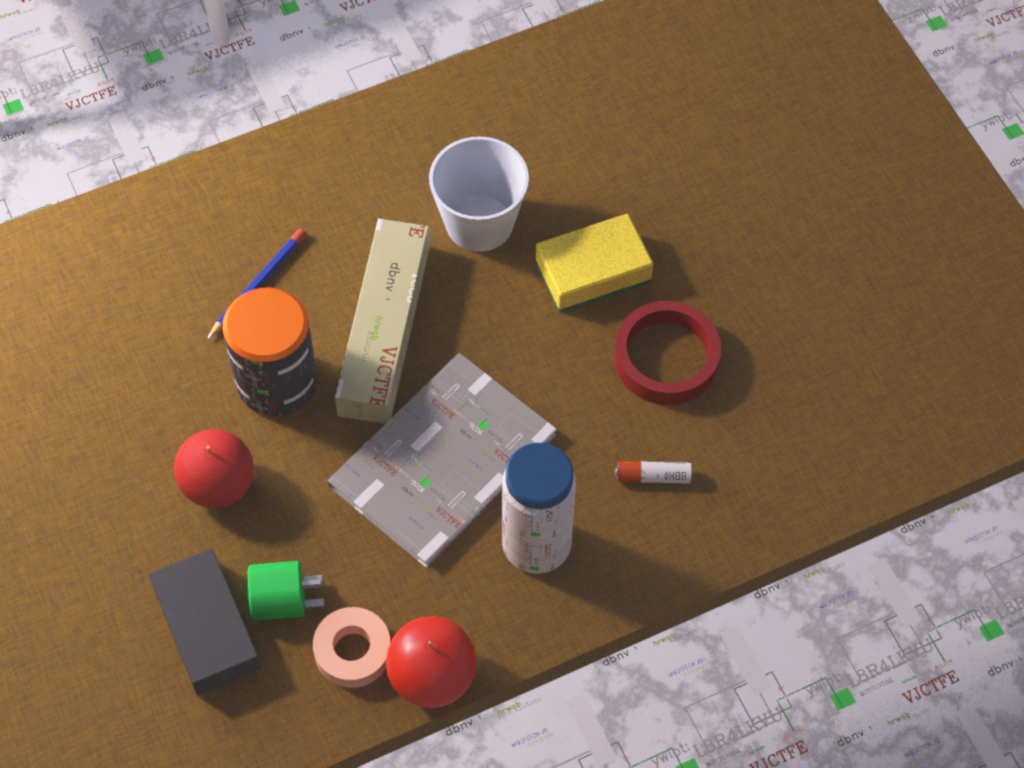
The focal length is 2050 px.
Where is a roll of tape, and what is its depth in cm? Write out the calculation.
Position in the image: (341, 628)
Edge pixels: (344, 686), (357, 608)
Span in the image = sqrt((357 - 344)^2 + (686 - 608)^2) = 79 px
Real span ≈ 6.8 cm
Distance = focal length * real span / span in the image = 2050 * 6.8 / 79 = 176.5 cm
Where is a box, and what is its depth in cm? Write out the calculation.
Position in the image: (205, 621)
Edge pixels: (181, 561), (229, 681)
Span in the image = sqrt((229 - 181)^2 + (681 - 561)^2) = 129 px
Real span ≈ 11.2 cm
Distance = focal length * real span / span in the image = 2050 * 11.2 / 129 = 178.0 cm
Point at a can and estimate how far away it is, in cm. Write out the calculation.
Position in the image: (271, 351)
Edge pixels: (230, 360), (312, 343)
Span in the image = sqrt((312 - 230)^2 + (360 - 343)^2) = 84 px
Real span ≈ 7.2 cm
Distance = focal length * real span / span in the image = 2050 * 7.2 / 84 = 175.7 cm
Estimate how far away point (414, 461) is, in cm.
181.2
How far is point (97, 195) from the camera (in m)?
1.96
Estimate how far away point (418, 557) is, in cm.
177.9
